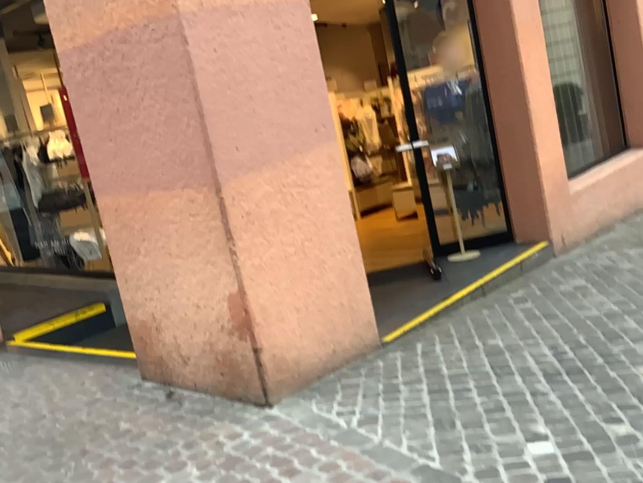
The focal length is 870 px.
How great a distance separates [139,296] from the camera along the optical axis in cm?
448

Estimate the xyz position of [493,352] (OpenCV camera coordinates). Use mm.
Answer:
(870, 559, 4393)

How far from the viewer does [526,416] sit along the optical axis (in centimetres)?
348

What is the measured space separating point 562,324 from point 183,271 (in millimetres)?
2095

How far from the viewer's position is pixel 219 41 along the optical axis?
3964 millimetres

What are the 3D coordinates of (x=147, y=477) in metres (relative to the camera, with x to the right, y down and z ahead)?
(-0.71, 0.95, 3.47)

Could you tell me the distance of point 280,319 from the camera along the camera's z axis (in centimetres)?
413

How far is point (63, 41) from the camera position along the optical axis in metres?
4.32

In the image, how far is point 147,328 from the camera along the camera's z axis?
4.49 meters

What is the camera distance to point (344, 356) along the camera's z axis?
4.50 m

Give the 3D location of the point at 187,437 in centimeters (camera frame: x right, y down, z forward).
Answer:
(-60, 87, 382)

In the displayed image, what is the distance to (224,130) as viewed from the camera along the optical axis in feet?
13.0

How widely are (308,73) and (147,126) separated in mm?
905

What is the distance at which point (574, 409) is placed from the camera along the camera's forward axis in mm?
3497

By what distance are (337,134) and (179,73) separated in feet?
3.64
